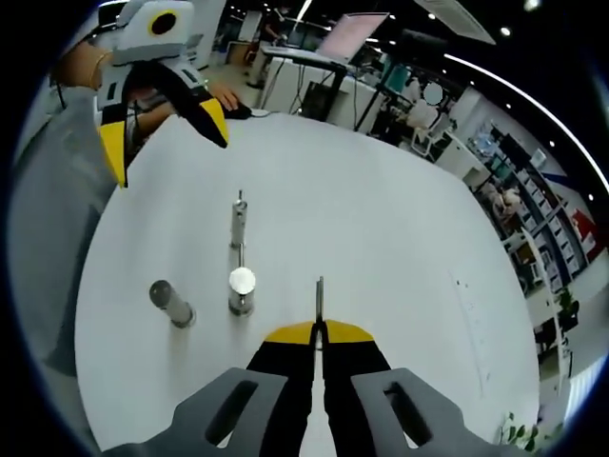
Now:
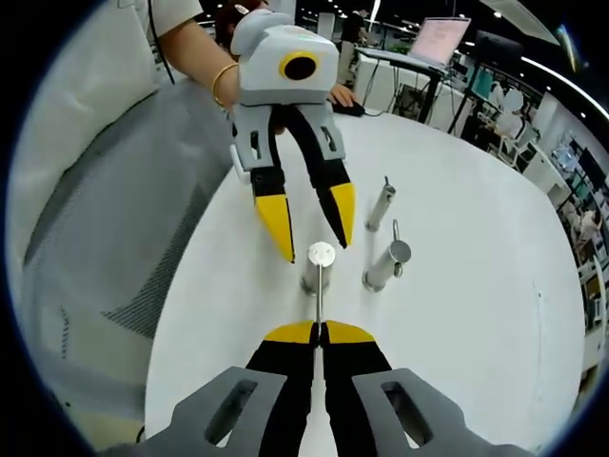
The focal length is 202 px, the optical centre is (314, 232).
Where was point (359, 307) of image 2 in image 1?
[229, 335]
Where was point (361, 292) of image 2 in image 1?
[229, 318]
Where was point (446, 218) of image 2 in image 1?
[330, 221]
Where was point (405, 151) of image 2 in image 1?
[289, 153]
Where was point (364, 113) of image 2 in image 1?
[251, 115]
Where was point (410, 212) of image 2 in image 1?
[285, 221]
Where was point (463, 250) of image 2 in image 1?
[352, 254]
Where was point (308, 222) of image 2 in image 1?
[173, 247]
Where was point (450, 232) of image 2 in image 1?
[335, 237]
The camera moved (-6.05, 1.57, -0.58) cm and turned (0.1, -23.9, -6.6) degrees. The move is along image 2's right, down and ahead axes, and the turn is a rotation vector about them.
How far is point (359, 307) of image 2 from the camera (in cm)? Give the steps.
In image 1: (229, 335)
Lens distortion: too large to triangulate
Depth by eye ≈ 17.8 cm
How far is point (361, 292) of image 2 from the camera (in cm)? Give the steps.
In image 1: (229, 318)
Lens distortion: too large to triangulate
Depth by eye ≈ 18.7 cm
